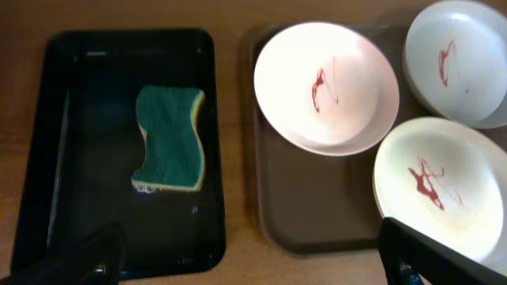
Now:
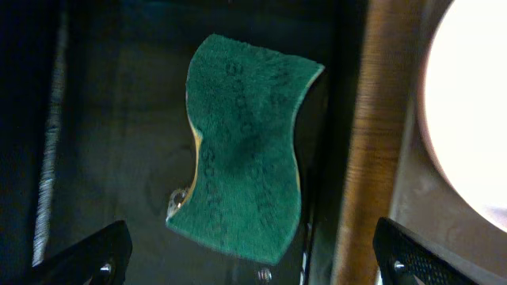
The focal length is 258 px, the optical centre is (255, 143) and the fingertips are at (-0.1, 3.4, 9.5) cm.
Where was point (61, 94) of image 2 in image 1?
[65, 132]
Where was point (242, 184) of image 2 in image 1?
[170, 151]
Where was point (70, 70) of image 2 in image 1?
[70, 119]
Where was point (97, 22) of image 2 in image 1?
[86, 94]
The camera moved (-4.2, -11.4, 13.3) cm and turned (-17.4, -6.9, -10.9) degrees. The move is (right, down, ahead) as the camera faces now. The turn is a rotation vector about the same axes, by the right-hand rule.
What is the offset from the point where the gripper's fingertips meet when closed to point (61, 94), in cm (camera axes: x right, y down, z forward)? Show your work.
Match in image 1: (65, 132)
Lens distortion: small
Without the rotation = (65, 132) rotated by (17.4, 6.9, 10.9) degrees = (109, 20)
Shift in y = 20 − 94 = -74 px
Pixels from centre = 20 − 143 = -123 px
Depth = (focal length × move down − pixels from centre × move ahead) / shift = (258 × (-11.4) − (-123) × 13.3) / (-74) = (-2941.2 − (-1635.9)) / (-74) = -1305.3 / (-74) = 17.6 cm
Right of the camera ≈ -13.4 cm
Down from the camera ≈ -3.4 cm
From the fingertips = (right, down, depth) − fingertips = (-13.4, -3.4, 17.6) − (-0.1, 3.4, 9.5) = (-13.3, -6.8, 8.1) cm
Between the fingers? no
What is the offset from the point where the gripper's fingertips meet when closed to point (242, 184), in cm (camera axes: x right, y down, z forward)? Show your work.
Match in image 1: (170, 151)
Lens distortion: small
Without the rotation = (170, 151) rotated by (17.4, 6.9, 10.9) degrees = (208, 58)
Shift in y = 58 − 184 = -126 px
Pixels from centre = 58 − 143 = -85 px
Depth = (focal length × move down − pixels from centre × move ahead) / shift = (258 × (-11.4) − (-85) × 13.3) / (-126) = (-2941.2 − (-1130.5)) / (-126) = -1810.7 / (-126) = 14.4 cm
Right of the camera = (x − centre x) × depth / focal length = (242 − 255) × 14.4 / 258 = -0.7 cm
Down from the camera = (y − centre y) × depth / focal length = (184 − 143) × 14.4 / 258 = 2.3 cm
From the fingertips = (right, down, depth) − fingertips = (-0.7, 2.3, 14.4) − (-0.1, 3.4, 9.5) = (-0.6, -1.1, 4.9) cm
Between the fingers? no
